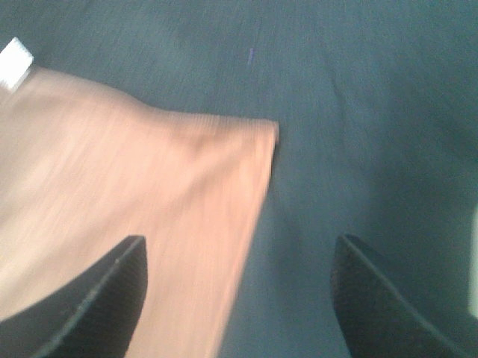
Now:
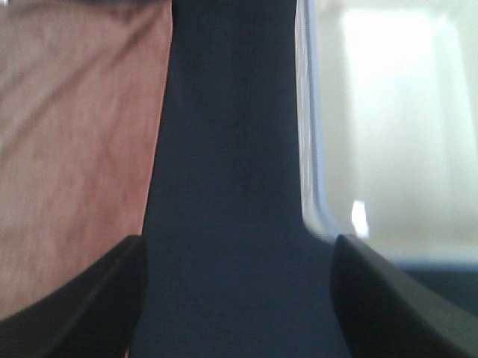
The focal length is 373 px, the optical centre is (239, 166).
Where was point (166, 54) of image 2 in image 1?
[246, 222]
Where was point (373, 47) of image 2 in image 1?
out of view
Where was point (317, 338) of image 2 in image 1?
out of view
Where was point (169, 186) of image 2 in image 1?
out of view
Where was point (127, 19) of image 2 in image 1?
[196, 151]
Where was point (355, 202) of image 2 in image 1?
out of view
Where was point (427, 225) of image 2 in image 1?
out of view
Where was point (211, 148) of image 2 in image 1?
out of view
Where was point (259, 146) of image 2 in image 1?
out of view
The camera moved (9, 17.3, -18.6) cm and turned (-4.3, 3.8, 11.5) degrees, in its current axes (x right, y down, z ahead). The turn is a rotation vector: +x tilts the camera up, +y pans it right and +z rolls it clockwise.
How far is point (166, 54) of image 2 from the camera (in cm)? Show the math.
Same point in image 1: (246, 222)
Lens distortion: small
Without the rotation = (246, 222) rotated by (4.3, -3.8, -11.5) degrees = (230, 194)
Shift in y = 194 - 54 = 140 px
Pixels from centre = 194 - 166 = 28 px
Depth = (focal length * move down - pixels from centre * move ahead) / shift = (373 * 17.3 - 28 * (-18.6)) / 140 = (6452.9 - (-520.8)) / 140 = 6973.7 / 140 = 49.8 cm
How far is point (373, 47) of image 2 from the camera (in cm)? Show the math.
Same point in image 1: out of view, so can't triangulate
Depth by eye ≈ 48.6 cm
